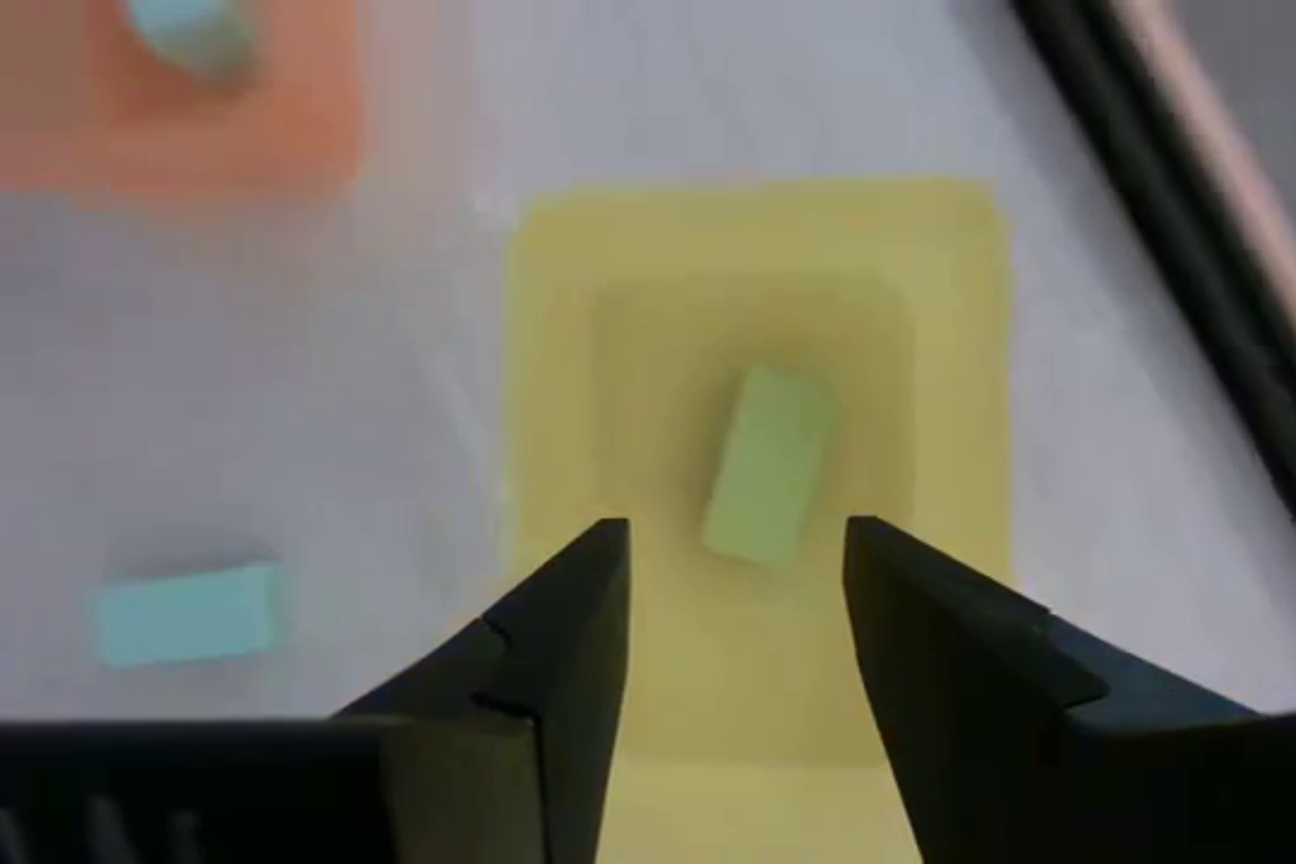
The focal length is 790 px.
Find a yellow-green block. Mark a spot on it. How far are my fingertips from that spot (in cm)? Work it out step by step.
Where the fingertips would meet: pixel (759, 565), depth: about 10.9 cm
Yellow-green block: pixel (786, 409), depth: about 24.9 cm
Ahead = object depth - fingertip depth = 24.9 - 10.9 = 14.0 cm
Right of the fingertips: about 2.2 cm
Down from the fingertips: about -2.6 cm
Straight-line distance = sqrt(ahead^2 + right^2 + down^2) = sqrt(14.0^2 + 2.2^2 + (-2.6)^2) = 14.4 cm
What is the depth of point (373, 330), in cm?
28.0
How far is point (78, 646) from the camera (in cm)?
28.9
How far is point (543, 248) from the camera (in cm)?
27.4
